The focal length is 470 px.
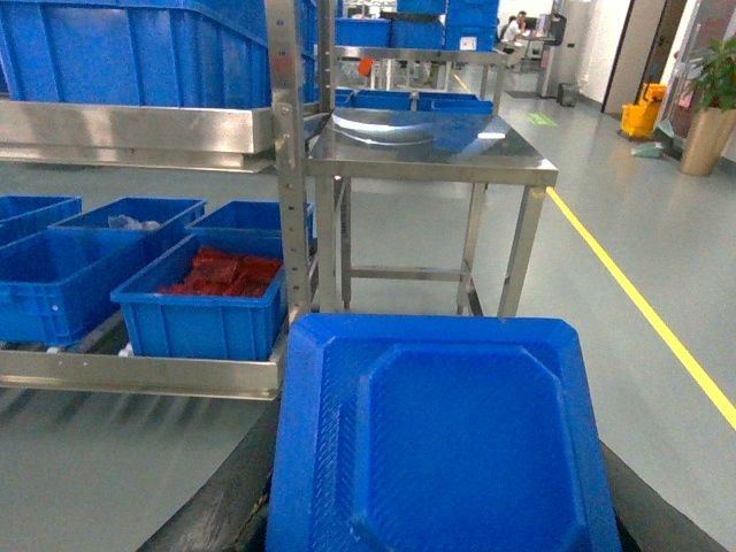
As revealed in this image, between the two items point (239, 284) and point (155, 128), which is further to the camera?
point (239, 284)

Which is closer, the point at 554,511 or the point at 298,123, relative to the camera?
the point at 554,511

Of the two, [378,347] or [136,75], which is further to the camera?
[136,75]

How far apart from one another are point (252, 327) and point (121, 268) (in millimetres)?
516

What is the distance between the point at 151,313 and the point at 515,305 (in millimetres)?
879

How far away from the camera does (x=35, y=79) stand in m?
0.756

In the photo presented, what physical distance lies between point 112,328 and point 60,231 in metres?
0.480

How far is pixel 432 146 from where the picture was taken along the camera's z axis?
115.7 cm

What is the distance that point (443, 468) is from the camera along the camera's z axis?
2.57 inches

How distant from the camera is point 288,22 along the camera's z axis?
81.4cm

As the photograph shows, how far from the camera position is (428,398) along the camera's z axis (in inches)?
2.65

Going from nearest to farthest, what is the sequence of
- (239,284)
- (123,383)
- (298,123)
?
1. (298,123)
2. (123,383)
3. (239,284)

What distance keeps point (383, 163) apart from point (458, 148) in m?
0.238

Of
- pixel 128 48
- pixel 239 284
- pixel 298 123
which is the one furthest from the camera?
pixel 239 284

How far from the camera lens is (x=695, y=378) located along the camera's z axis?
1640mm

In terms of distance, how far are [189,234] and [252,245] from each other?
22.0cm

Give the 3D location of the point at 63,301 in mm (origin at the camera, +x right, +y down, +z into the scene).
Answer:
(-737, 34, 1074)

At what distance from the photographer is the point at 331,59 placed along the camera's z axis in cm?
140.9

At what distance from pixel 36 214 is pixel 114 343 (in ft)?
2.547

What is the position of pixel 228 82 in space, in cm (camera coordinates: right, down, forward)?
(-29.4, -39.8, 89.4)

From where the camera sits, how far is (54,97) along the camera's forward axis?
2.511ft

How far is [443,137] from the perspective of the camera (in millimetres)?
1241

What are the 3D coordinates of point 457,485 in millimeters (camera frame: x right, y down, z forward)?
(11, 28, 65)
